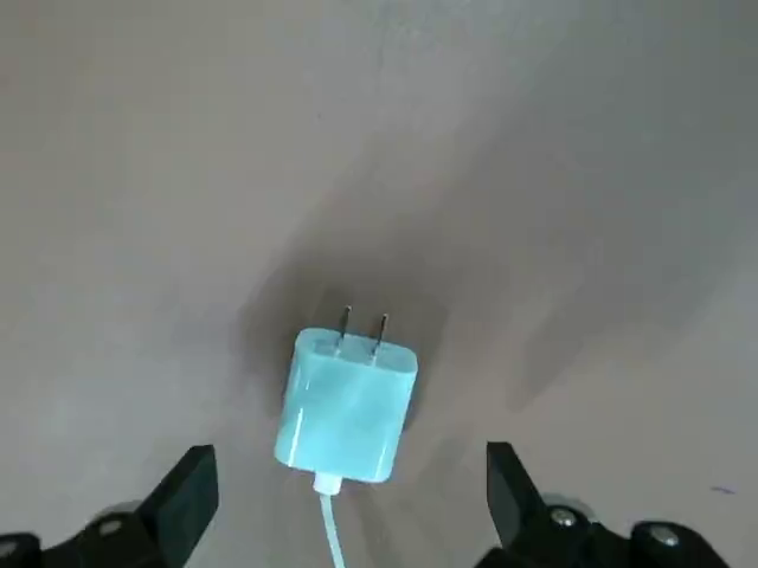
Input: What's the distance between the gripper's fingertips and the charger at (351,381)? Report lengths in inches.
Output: 1.0
